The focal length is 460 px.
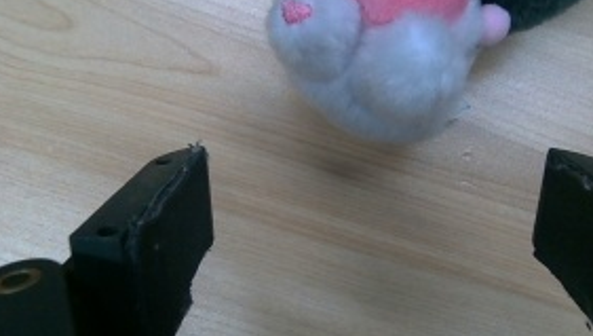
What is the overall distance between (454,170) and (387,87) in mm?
56

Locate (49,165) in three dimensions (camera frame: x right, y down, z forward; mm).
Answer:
(-76, -1, 148)

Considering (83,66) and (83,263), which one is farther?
(83,66)

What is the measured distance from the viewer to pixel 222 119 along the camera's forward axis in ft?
0.483

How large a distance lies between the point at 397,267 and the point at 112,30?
11.8cm

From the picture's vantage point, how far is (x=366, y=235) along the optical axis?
0.141 meters

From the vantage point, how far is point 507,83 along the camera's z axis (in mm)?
144

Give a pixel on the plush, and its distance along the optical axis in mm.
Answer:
(416, 22), 93 mm

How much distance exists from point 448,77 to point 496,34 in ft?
0.093

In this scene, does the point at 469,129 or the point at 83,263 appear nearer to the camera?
the point at 83,263

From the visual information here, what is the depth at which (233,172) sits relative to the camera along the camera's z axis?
5.71 inches

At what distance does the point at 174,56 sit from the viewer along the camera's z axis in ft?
0.493

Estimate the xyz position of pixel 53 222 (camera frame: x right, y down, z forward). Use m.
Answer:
(-0.073, 0.017, 0.146)

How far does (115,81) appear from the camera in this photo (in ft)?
0.492

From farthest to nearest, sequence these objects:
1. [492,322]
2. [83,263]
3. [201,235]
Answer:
[492,322], [201,235], [83,263]

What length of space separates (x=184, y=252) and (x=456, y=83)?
66 mm

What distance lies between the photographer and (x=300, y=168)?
0.473 feet

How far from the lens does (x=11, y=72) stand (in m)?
0.152
